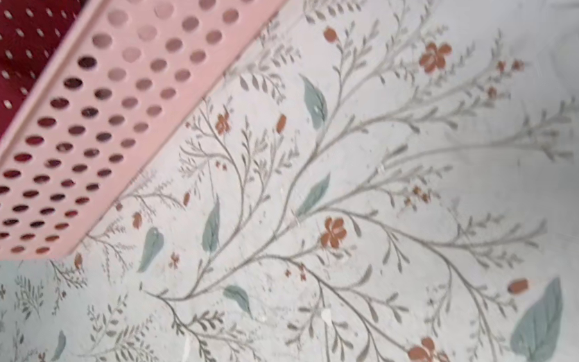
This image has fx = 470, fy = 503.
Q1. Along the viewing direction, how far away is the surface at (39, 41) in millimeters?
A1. about 405 millimetres

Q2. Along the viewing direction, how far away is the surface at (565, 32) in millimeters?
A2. about 183 millimetres

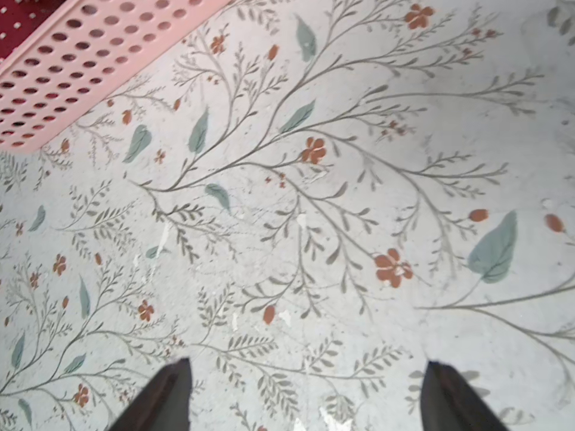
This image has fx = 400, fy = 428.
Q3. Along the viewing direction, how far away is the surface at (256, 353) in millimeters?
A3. about 258 millimetres

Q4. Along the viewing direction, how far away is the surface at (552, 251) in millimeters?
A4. about 181 millimetres

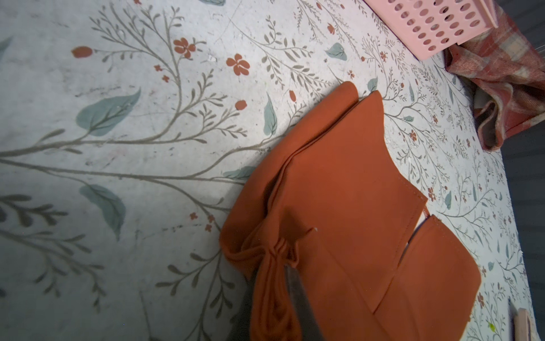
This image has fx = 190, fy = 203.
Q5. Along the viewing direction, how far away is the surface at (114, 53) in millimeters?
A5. about 100 millimetres

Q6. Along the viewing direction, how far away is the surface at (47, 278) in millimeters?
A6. about 75 millimetres

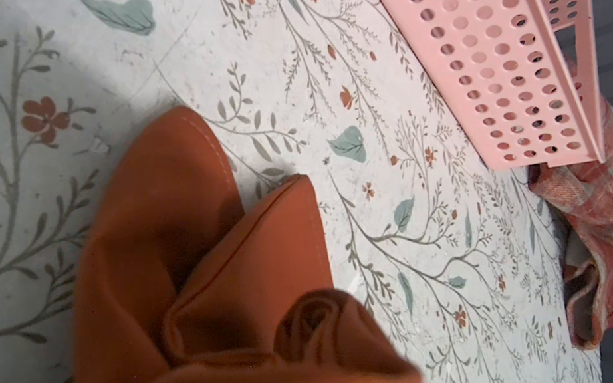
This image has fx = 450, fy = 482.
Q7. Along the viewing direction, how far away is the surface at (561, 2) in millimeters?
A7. about 456 millimetres

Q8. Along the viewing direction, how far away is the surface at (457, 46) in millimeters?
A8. about 309 millimetres

